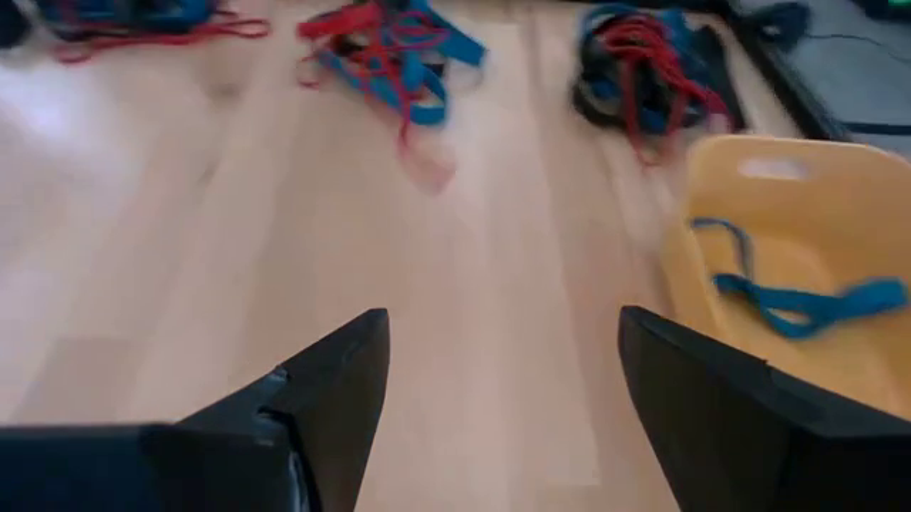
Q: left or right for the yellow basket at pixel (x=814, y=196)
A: Right, as far as I can tell.
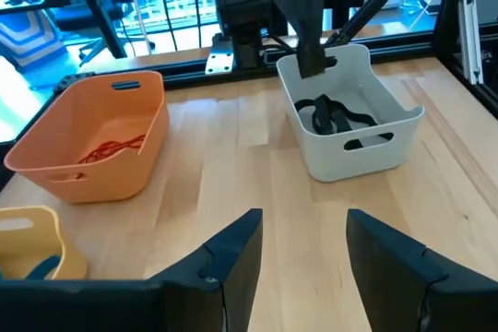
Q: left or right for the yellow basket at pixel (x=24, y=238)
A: Left, as far as I can tell.
